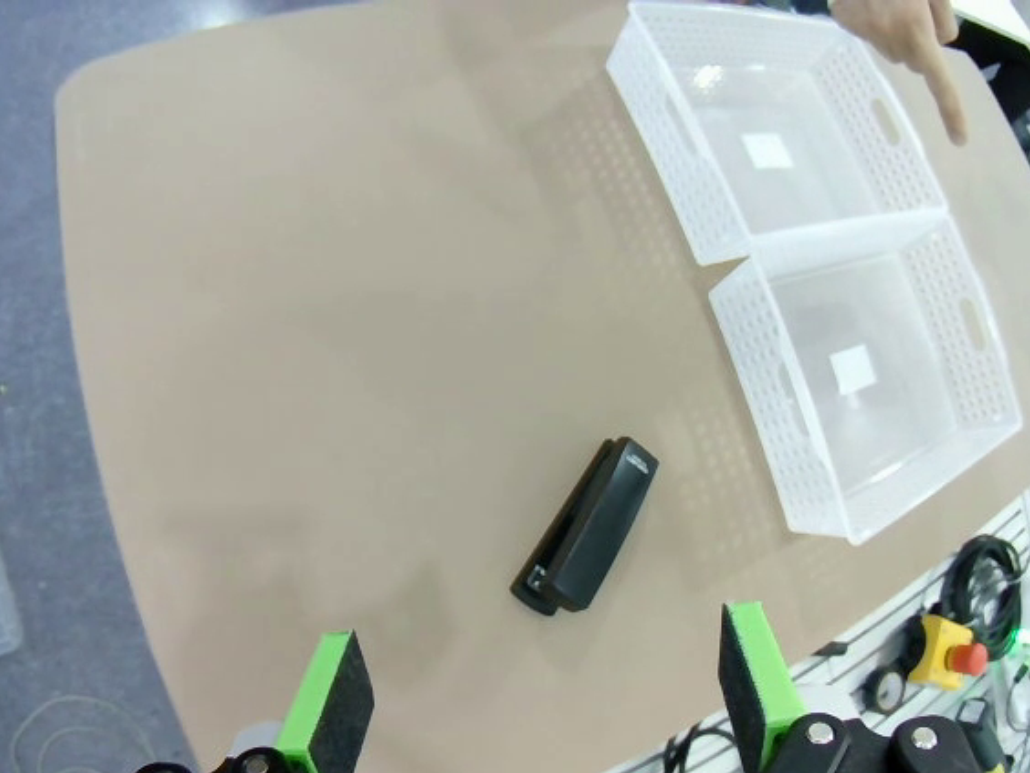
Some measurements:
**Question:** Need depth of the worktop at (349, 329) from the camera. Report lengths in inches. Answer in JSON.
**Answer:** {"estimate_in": 15.9}

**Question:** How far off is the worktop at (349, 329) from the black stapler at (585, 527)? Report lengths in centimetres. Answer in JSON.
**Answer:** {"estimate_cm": 18.7}

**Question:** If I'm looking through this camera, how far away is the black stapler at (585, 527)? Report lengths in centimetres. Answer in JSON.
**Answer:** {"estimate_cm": 37.7}

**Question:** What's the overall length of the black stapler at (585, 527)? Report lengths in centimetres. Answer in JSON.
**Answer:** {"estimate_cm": 12.0}

